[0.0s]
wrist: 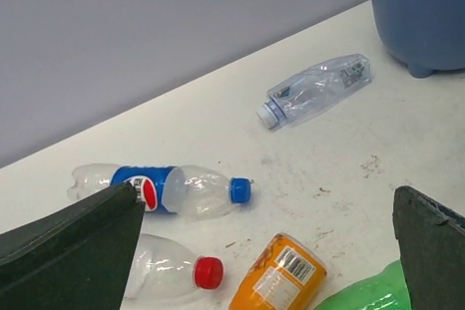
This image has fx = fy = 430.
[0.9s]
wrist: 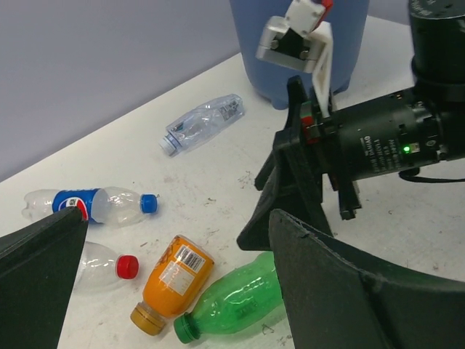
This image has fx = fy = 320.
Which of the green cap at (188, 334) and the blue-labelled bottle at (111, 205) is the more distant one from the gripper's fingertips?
The blue-labelled bottle
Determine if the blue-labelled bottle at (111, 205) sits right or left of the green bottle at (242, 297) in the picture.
Left
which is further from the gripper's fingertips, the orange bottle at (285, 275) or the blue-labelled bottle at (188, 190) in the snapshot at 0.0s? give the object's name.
The blue-labelled bottle
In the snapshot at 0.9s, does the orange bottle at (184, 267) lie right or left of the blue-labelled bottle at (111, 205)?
Right
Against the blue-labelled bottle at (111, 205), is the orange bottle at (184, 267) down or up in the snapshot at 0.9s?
Down
